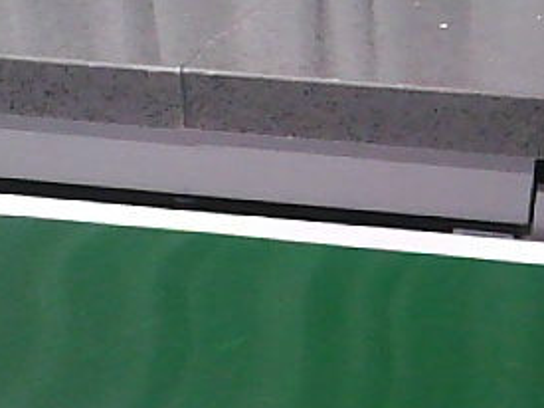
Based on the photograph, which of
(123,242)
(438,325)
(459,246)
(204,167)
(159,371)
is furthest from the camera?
(204,167)

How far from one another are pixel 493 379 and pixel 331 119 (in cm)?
28.3

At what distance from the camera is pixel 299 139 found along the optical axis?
60.9 centimetres

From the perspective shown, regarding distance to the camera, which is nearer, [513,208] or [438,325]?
[438,325]

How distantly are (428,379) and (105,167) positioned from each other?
37.6 centimetres

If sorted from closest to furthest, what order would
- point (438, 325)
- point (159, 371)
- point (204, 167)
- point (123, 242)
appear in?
point (159, 371), point (438, 325), point (123, 242), point (204, 167)

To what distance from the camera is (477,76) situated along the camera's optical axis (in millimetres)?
594

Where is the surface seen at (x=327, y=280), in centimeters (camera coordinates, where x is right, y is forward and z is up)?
(2.3, 40.9, -3.2)

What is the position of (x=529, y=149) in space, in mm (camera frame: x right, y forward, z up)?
(153, 567, 33)

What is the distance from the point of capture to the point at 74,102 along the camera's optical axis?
63.3 centimetres

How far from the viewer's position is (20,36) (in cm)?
67.8

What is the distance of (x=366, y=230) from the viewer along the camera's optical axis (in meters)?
0.618

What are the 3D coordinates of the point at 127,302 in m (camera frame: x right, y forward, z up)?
(-0.058, 0.396, -0.040)

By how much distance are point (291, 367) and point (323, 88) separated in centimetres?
27.1

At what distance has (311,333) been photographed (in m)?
0.370

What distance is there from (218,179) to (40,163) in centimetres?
12.5

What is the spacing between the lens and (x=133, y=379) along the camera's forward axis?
34.5cm

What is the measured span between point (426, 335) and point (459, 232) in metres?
0.260

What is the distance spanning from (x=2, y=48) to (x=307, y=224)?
0.736 feet

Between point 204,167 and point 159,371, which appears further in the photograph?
point 204,167

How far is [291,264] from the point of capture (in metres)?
0.423

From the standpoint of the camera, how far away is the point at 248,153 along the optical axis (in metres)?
0.632
